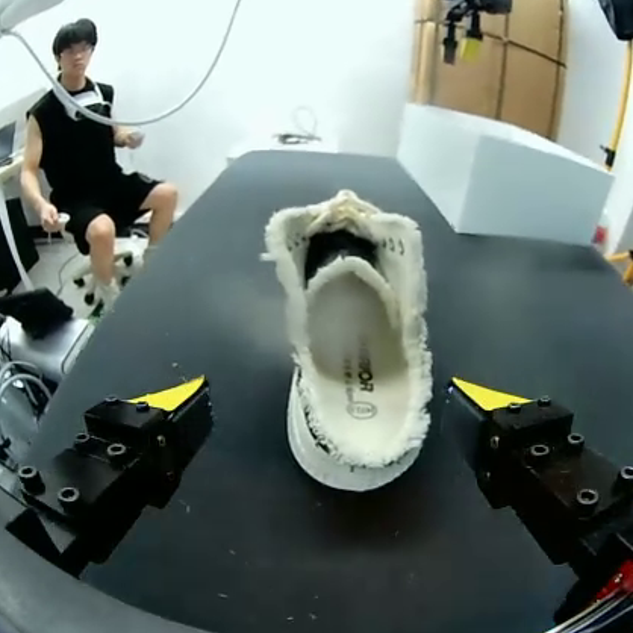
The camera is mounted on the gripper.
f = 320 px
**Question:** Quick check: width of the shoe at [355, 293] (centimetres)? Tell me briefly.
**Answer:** roughly 7.1 cm

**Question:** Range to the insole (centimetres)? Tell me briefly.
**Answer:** I'd say 18.6 cm.

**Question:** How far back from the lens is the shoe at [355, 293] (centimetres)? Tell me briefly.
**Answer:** Close to 19.9 cm.

